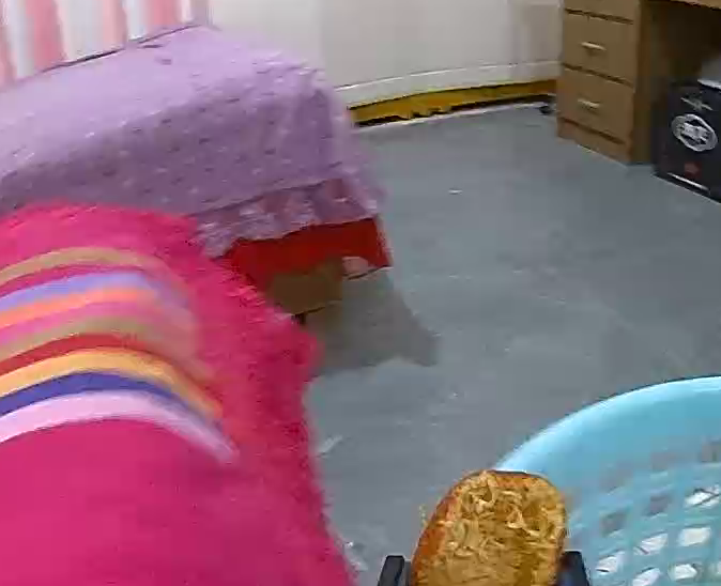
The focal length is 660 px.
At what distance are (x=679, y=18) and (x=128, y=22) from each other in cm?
216.3

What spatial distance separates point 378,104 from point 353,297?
137.5 centimetres

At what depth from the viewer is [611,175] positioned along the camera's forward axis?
1.874m

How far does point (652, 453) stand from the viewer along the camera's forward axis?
233 mm

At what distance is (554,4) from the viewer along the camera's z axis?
2.555 meters

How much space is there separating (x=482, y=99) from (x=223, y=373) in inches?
97.78

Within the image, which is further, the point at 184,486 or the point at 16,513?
the point at 184,486

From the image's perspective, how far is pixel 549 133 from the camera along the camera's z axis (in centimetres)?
229.5

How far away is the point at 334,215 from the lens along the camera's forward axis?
3.577 feet

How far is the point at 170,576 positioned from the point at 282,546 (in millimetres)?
79

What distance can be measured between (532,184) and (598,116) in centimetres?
42.3

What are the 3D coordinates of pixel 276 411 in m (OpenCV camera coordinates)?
(-0.056, 0.076, 0.427)

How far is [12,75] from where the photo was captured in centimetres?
250.2

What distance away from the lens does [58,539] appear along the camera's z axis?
200mm

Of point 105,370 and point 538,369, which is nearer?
point 105,370

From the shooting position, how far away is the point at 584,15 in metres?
1.937

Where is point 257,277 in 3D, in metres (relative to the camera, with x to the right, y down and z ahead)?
(-0.177, -0.030, 1.130)

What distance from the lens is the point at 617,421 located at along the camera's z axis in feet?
0.735

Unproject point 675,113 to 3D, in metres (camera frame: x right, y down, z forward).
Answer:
(0.887, -0.560, 1.738)

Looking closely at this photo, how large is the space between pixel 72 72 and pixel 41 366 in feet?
5.971

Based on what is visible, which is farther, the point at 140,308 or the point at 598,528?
the point at 140,308

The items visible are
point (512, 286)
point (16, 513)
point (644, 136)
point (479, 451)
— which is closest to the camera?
point (16, 513)

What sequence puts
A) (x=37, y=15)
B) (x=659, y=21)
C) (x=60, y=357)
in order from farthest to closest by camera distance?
(x=37, y=15) → (x=659, y=21) → (x=60, y=357)
